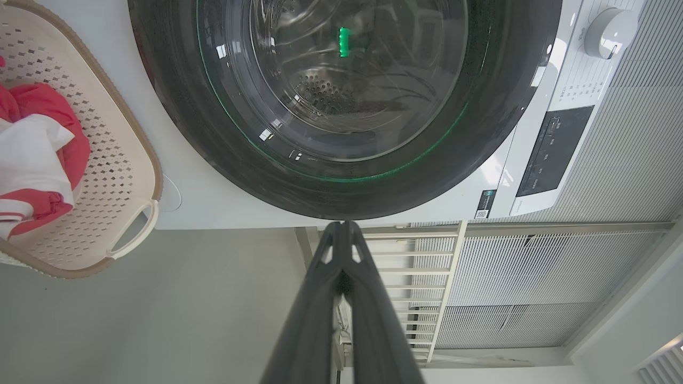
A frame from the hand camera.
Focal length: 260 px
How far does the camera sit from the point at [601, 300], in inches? 78.3 in.
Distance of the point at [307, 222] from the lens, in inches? 19.3 in.
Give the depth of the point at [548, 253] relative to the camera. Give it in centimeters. 179.2 cm.
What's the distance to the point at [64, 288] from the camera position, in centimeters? 40.2 cm.
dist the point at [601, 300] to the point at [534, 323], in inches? 21.3 in.
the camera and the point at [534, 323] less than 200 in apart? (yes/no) Yes.
